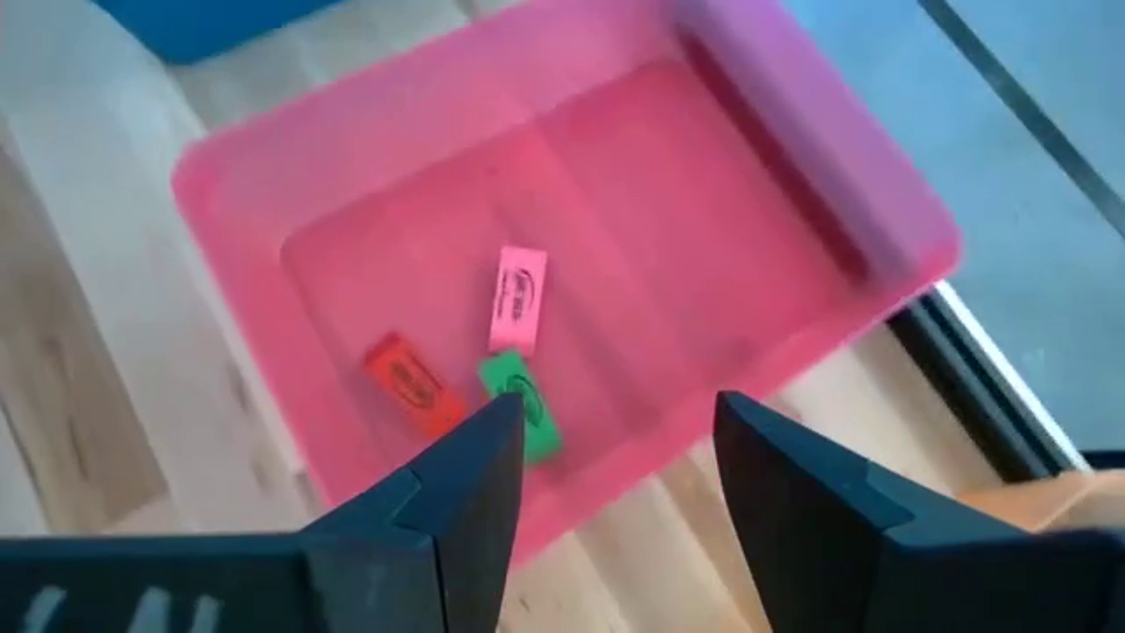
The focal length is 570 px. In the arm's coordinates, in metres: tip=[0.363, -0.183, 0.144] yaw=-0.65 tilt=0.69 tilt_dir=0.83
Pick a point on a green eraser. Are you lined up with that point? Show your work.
Green eraser: pixel (505, 377)
Going straight down, the gripper lands at: (571, 468)
Offset right in the image ≈ -0.030 m
Offset up in the image ≈ 0.038 m
Image right, in the arm's axes = (cos(yaw), sin(yaw)) = (cos(-0.65), sin(-0.65)) = (0.796, -0.605)
Image up, in the arm's axes = (-sin(yaw), cos(yaw)) = (0.605, 0.796)
Move = offset right * image right + offset up * image up = -0.030 * (0.796, -0.605) + 0.038 * (0.605, 0.796) = (-0.001, 0.048) m
Target = tip + move = (0.363, -0.183) + (-0.001, 0.048) = (0.362, -0.135) m
Length of the move = sqrt((-0.001)^2 + 0.048^2) = 0.048 m
Lined up (within 0.02 m)? 0.048 >= 0.02, so no
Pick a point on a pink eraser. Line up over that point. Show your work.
Pink eraser: pixel (514, 333)
Going straight down, the gripper lands at: (571, 468)
Offset right in the image ≈ -0.027 m
Offset up in the image ≈ 0.059 m
Image right, in the arm's axes = (cos(yaw), sin(yaw)) = (cos(-0.65), sin(-0.65)) = (0.796, -0.605)
Image up, in the arm's axes = (-sin(yaw), cos(yaw)) = (0.605, 0.796)
Move = offset right * image right + offset up * image up = -0.027 * (0.796, -0.605) + 0.059 * (0.605, 0.796) = (0.014, 0.063) m
Target = tip + move = (0.363, -0.183) + (0.014, 0.063) = (0.377, -0.120) m
Length of the move = sqrt(0.014^2 + 0.063^2) = 0.065 m
Lined up before the move (within 0.02 m)? 0.065 >= 0.02, so no
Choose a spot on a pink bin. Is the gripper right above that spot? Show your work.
Pink bin: pixel (635, 134)
Going straight down, the gripper lands at: (571, 468)
Offset right in the image ≈ 0.033 m
Offset up in the image ≈ 0.170 m
Image right, in the arm's axes = (cos(yaw), sin(yaw)) = (cos(-0.65), sin(-0.65)) = (0.796, -0.605)
Image up, in the arm's axes = (-sin(yaw), cos(yaw)) = (0.605, 0.796)
Move = offset right * image right + offset up * image up = 0.033 * (0.796, -0.605) + 0.170 * (0.605, 0.796) = (0.129, 0.115) m
Target = tip + move = (0.363, -0.183) + (0.129, 0.115) = (0.492, -0.068) m
Length of the move = sqrt(0.129^2 + 0.115^2) = 0.173 m
Lined up (within 0.02 m)? 0.173 >= 0.02, so no
